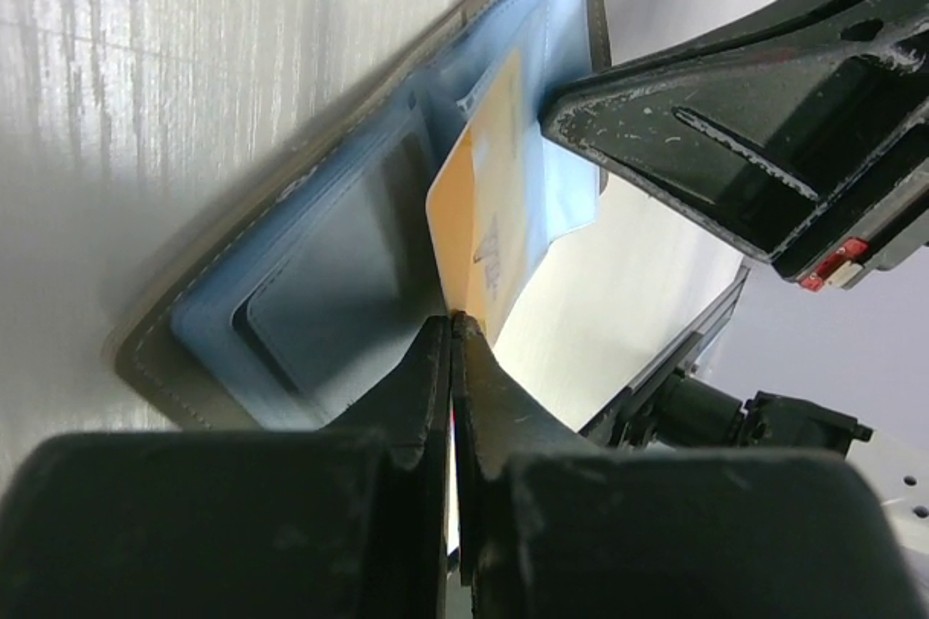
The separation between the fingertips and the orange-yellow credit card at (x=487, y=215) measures 0.031 metres.
